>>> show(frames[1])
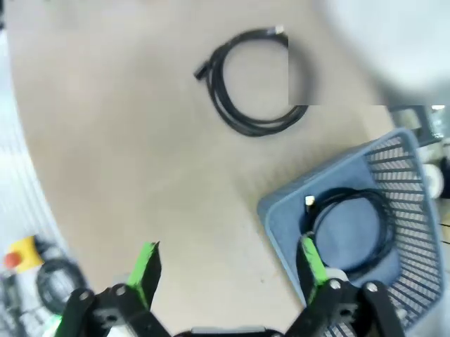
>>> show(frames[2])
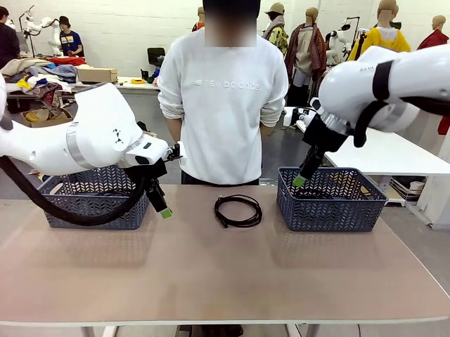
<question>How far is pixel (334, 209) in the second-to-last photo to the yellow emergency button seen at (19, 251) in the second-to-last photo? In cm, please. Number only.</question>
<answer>66.4</answer>
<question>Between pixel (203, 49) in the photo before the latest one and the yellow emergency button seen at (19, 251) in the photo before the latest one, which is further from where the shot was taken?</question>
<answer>yellow emergency button seen at (19, 251) in the photo before the latest one</answer>
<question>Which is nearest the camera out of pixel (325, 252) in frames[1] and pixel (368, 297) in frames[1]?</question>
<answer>pixel (368, 297) in frames[1]</answer>
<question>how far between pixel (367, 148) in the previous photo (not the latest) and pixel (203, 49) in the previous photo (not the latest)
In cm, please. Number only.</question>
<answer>28.1</answer>
